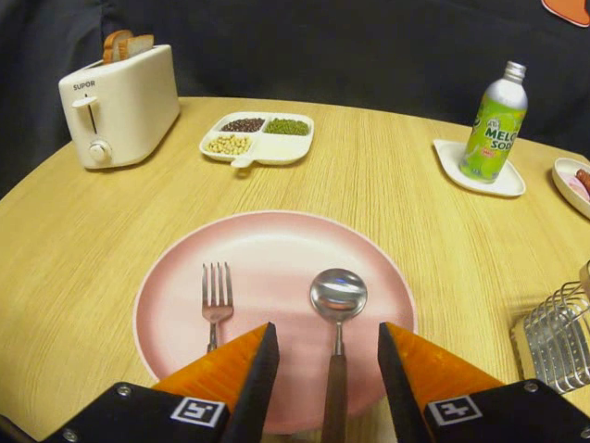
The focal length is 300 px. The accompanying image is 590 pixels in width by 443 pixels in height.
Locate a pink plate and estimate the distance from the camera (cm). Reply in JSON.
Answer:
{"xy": [275, 250], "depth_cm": 26.1}

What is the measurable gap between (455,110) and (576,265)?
488 millimetres

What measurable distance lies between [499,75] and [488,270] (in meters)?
0.539

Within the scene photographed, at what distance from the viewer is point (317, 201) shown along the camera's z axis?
327mm

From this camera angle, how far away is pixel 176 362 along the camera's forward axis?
172 mm

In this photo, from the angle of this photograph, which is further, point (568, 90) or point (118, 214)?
point (568, 90)

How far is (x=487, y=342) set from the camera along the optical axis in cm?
18.9

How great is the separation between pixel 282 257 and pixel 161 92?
1.153 ft

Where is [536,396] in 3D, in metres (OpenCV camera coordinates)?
(0.070, 0.063, 0.053)

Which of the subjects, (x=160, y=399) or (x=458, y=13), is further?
(x=458, y=13)

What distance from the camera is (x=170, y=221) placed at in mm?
301

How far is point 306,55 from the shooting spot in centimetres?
56.8

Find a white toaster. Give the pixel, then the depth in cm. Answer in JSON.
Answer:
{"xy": [118, 106], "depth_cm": 30.7}

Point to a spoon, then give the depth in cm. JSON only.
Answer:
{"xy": [337, 343], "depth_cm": 19.1}

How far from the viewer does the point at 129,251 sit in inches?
10.51

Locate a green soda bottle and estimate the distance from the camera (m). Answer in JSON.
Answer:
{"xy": [494, 125], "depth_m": 0.296}

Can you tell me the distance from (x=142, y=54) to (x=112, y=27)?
0.559 metres

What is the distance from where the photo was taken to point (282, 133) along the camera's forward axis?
1.404ft

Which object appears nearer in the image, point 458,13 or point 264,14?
point 458,13

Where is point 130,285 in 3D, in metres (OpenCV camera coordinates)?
(-0.147, 0.066, 0.236)

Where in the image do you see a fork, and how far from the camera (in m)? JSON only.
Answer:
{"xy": [216, 297], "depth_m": 0.222}

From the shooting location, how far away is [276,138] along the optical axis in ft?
1.353
